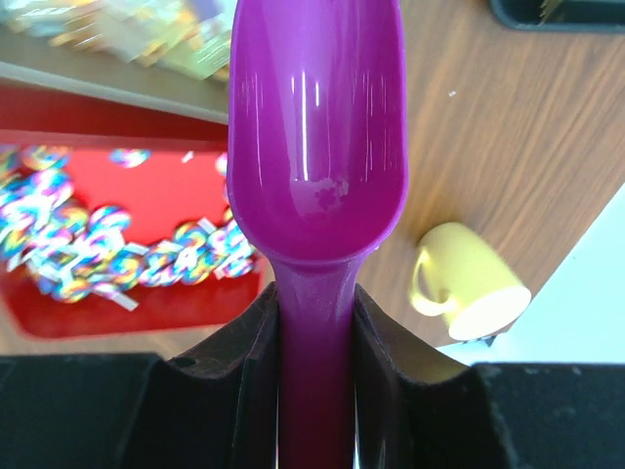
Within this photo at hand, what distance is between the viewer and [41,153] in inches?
9.60

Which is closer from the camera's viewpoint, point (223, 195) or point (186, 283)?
point (223, 195)

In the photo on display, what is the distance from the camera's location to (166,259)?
0.335 meters

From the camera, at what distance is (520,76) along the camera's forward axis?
0.997ft

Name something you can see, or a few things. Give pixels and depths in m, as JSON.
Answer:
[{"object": "red tray", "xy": [107, 186], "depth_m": 0.278}, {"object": "purple scoop", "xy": [317, 147], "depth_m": 0.110}, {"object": "yellow cup", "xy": [469, 283], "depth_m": 0.351}]

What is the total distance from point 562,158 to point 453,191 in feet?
0.394

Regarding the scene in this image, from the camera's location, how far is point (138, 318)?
13.13 inches

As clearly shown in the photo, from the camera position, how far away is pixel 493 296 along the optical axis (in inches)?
13.39

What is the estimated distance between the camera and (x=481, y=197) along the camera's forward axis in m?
0.398

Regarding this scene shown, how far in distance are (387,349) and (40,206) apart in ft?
0.901

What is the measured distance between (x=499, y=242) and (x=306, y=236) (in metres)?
0.422

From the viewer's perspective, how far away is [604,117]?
36.0 cm

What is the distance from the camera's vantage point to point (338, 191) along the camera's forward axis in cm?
11.1

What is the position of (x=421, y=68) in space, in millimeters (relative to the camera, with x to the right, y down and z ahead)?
(74, -125, 278)

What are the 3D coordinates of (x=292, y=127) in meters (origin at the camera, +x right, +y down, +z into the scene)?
(-0.008, -0.032, 0.109)

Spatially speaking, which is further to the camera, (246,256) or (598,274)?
(598,274)

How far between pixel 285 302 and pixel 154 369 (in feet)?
0.222

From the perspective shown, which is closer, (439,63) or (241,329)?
(241,329)
